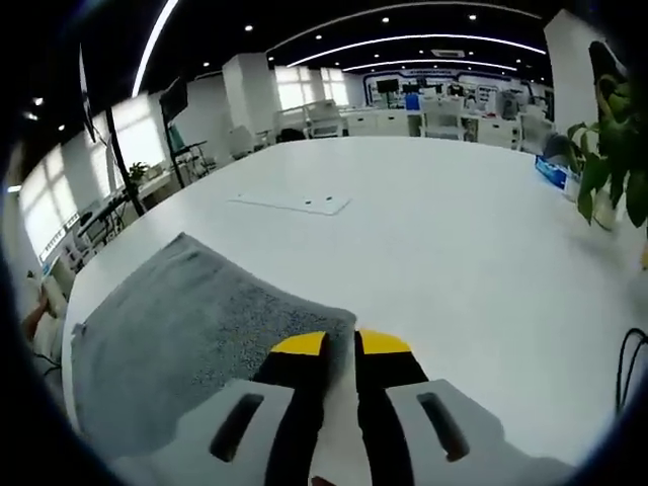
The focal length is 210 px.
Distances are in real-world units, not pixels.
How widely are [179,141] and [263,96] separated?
9.983 ft

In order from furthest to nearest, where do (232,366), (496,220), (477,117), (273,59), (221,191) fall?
(273,59), (477,117), (221,191), (496,220), (232,366)

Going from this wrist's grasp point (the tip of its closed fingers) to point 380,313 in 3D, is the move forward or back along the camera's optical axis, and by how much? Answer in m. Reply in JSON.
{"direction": "forward", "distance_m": 0.028}

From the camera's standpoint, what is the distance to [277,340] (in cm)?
14.3

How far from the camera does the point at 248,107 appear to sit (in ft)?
11.136

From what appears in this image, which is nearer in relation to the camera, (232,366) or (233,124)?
(232,366)

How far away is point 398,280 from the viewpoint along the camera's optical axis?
180 mm

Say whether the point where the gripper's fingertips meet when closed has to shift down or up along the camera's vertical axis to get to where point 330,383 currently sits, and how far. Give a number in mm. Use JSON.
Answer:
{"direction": "down", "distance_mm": 39}

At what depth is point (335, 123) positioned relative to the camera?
252.9 centimetres

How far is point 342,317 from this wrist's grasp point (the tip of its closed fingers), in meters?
0.031

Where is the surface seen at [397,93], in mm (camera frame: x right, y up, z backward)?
(1611, 3701, -4539)

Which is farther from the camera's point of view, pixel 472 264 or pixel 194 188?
pixel 194 188

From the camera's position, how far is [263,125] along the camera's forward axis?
3.781 m

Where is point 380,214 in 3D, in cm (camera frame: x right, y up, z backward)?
(5.8, 2.8, -27.7)

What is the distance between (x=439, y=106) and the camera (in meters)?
1.898

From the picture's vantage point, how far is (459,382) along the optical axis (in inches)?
3.75

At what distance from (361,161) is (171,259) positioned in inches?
17.91

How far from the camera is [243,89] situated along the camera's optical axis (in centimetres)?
318.9

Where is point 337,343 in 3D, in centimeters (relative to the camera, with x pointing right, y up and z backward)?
(0.2, -7.6, -13.8)

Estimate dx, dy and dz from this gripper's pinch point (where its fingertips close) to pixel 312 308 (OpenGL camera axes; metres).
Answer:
(-0.030, -0.004, -0.040)

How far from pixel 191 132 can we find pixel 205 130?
321 mm

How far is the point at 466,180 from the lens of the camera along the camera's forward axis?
0.334m

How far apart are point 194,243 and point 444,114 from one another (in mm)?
2553

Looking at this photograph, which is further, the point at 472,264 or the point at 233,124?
the point at 233,124

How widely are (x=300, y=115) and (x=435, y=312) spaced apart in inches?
119.30

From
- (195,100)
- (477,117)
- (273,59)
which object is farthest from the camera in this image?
(273,59)

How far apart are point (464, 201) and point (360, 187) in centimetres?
17.2
